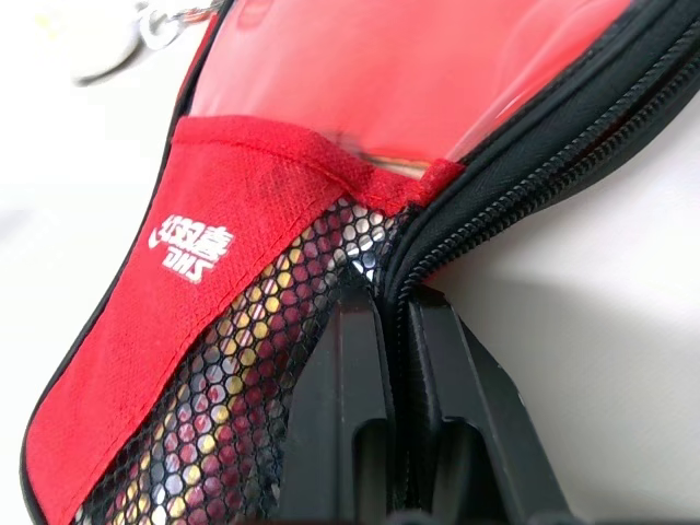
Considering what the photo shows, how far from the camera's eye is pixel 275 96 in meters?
0.129

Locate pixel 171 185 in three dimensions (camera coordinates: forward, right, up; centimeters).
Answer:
(13.0, -5.2, 2.3)

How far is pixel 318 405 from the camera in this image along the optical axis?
0.206ft

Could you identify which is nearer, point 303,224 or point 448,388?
point 448,388

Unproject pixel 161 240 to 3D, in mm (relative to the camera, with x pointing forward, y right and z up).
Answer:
(119, -51, 6)

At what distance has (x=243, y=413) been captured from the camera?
89 mm

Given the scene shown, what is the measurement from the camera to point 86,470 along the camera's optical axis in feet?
0.340

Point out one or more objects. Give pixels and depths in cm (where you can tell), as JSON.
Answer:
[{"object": "red logo panel", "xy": [165, 273], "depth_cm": 11.2}, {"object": "table tennis paddle", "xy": [438, 77], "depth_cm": 10.5}, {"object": "mesh", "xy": [218, 427]}]

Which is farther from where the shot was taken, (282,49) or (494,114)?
(282,49)

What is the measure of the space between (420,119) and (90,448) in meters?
0.114

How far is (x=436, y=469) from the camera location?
63 millimetres

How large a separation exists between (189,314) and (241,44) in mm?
104

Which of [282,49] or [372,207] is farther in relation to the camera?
[282,49]

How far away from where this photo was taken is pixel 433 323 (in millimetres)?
72

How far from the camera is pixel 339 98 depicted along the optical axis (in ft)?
0.380

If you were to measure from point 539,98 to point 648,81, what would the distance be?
17 mm

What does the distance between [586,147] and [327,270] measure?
0.055 meters

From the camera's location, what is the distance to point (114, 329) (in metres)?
0.119
